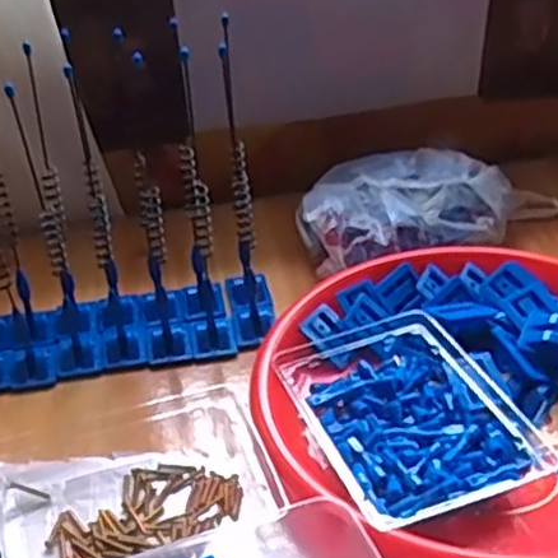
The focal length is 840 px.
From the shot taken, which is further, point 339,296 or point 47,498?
point 339,296

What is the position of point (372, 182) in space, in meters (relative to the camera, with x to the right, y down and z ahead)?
(0.081, -0.083, 0.739)

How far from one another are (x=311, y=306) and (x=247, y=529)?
19.2 centimetres

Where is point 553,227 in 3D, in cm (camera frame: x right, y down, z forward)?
(24.8, -4.6, 77.2)

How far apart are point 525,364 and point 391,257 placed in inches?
5.54

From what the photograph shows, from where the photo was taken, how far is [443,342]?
0.586 meters

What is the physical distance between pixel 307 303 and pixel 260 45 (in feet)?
0.907

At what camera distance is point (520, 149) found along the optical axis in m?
0.898

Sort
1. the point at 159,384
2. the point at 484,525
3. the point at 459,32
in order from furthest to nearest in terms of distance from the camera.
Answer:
1. the point at 459,32
2. the point at 159,384
3. the point at 484,525

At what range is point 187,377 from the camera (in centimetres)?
63.0

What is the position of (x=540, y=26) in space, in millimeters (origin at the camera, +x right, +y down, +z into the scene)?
(245, -236, 814)

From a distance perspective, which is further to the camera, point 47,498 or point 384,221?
point 384,221

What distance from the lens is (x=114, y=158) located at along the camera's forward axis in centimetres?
78.5

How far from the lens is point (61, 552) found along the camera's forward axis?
0.495m

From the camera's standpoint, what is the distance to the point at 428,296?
2.144 ft

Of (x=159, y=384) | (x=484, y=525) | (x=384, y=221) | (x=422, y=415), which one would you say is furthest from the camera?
(x=384, y=221)

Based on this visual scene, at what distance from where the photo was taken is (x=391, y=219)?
27.50 inches

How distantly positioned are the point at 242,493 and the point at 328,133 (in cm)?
42.3

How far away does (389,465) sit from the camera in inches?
20.11

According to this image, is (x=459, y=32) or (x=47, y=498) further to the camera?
(x=459, y=32)

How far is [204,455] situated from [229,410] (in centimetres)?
3.8

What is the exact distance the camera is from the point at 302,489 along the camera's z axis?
0.489 m

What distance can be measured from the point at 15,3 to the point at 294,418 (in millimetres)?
419
